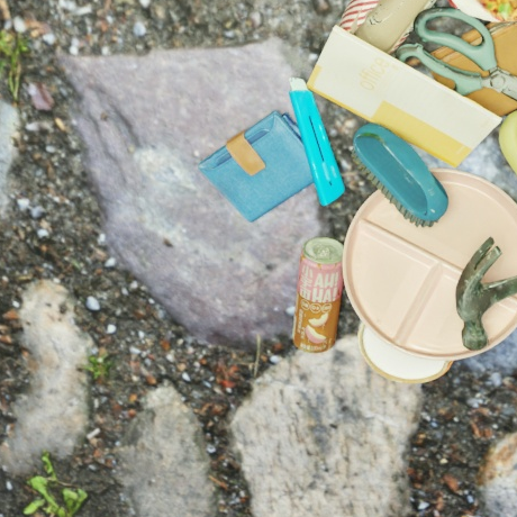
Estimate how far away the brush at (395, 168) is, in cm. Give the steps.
Edges: (358, 129), (441, 217)
Physical span across the line of sight ≈ 14.0 cm
Span in the image = √((441 - 358)² + (217 - 129)²) = 121 px
Focal length ≈ 1030 px
Distance = focal length × physical span / span in the image = 1030 × 14.0 / 121 = 119.2 cm
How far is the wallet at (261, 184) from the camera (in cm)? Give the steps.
Edges: (213, 185), (297, 127)
Physical span across the line of sight ≈ 12.5 cm
Span in the image = √((297 - 213)² + (185 - 127)²) = 102 px
Distance = focal length × physical span / span in the image = 1030 × 12.5 / 102 = 126.2 cm
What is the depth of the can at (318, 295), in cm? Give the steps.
Edges: (325, 237), (313, 352)
Physical span across the line of sight ≈ 14.9 cm
Span in the image = √((325 - 313)² + (352 - 237)²) = 116 px
Distance = focal length × physical span / span in the image = 1030 × 14.9 / 116 = 132.3 cm
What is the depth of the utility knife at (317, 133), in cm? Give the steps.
Edges: (294, 77), (334, 201)
Physical span across the line of sight ≈ 15.4 cm
Span in the image = √((334 - 294)² + (201 - 77)²) = 130 px
Distance = focal length × physical span / span in the image = 1030 × 15.4 / 130 = 122.0 cm
